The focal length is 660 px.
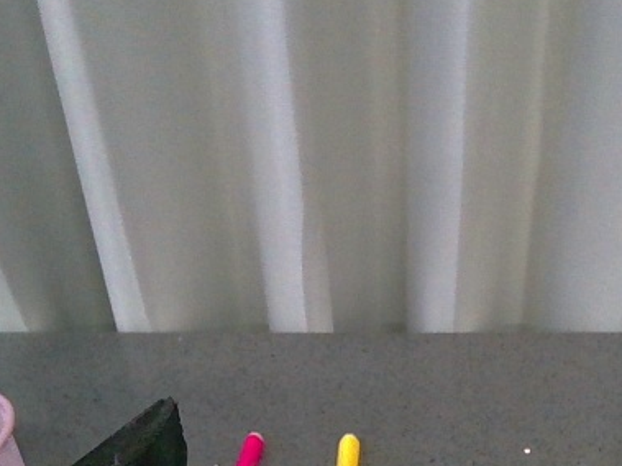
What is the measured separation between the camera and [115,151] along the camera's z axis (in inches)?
23.35

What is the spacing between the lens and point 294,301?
0.641 m

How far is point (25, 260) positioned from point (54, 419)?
185 mm

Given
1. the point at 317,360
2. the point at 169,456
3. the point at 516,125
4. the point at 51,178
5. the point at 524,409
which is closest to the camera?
the point at 169,456

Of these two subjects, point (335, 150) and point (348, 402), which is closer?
point (348, 402)

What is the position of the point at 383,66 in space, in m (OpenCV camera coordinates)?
(0.063, -0.144, 0.572)

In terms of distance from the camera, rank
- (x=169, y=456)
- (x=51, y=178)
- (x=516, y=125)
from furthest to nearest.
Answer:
1. (x=51, y=178)
2. (x=516, y=125)
3. (x=169, y=456)

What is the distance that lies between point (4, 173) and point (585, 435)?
561mm

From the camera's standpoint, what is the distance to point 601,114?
543mm

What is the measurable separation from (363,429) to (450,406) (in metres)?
0.078

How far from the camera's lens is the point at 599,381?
0.543 m

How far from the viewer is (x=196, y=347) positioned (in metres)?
0.646

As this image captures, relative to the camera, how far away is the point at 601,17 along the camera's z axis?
0.512m

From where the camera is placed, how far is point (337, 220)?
62.0cm

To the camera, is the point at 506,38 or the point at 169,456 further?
the point at 506,38

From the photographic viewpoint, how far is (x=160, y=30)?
574 millimetres

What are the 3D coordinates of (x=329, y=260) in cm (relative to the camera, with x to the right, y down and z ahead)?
(1.8, 2.6, 63.2)

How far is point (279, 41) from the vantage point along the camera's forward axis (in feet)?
1.724

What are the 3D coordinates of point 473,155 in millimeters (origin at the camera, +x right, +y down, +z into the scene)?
(138, -66, 550)

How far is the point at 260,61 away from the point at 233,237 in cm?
19.7

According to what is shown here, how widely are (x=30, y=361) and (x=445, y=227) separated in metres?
0.411

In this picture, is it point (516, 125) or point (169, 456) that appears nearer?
point (169, 456)

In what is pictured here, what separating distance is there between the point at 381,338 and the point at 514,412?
0.524 feet
